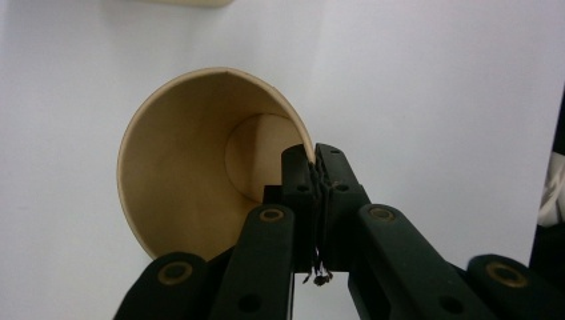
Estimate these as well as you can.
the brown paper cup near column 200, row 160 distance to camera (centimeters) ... 15.8
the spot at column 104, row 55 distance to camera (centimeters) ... 26.5
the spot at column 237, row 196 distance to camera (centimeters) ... 18.0
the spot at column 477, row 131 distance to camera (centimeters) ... 22.9
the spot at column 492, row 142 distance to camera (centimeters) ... 22.8
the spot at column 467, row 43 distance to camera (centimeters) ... 22.8
